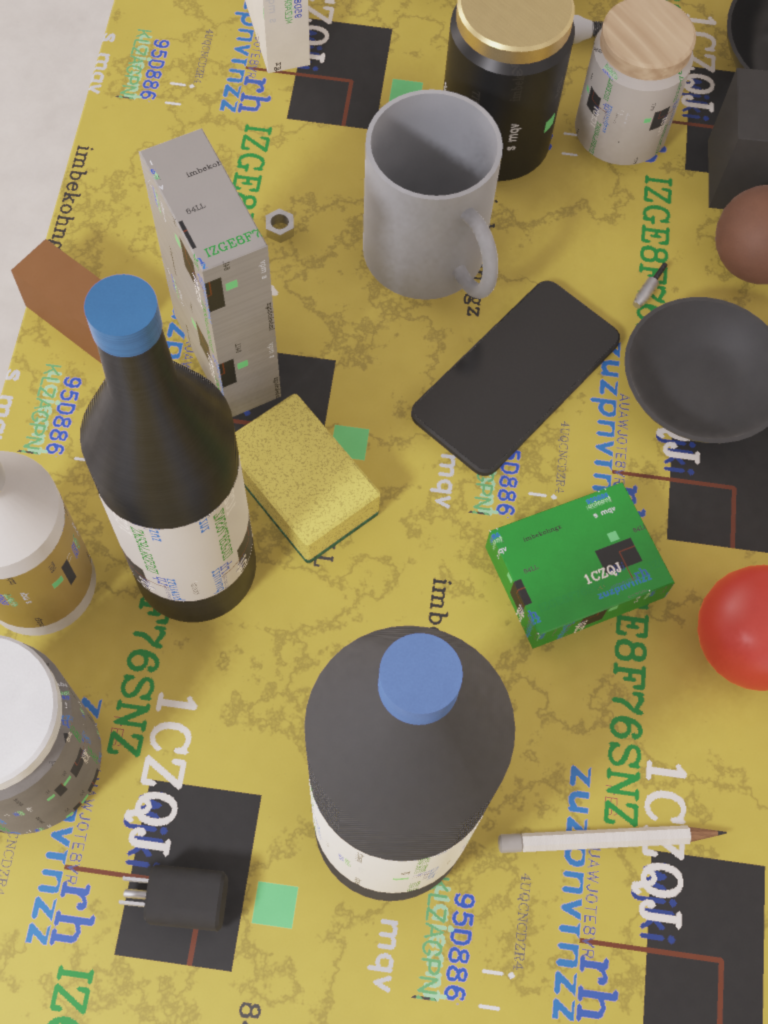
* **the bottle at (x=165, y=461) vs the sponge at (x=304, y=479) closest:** The bottle
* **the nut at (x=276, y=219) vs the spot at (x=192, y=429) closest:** The spot at (x=192, y=429)
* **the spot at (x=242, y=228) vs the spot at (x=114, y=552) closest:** The spot at (x=242, y=228)
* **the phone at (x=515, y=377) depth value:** 85.9 cm
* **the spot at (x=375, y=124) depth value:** 81.1 cm
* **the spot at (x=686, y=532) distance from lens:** 82.7 cm
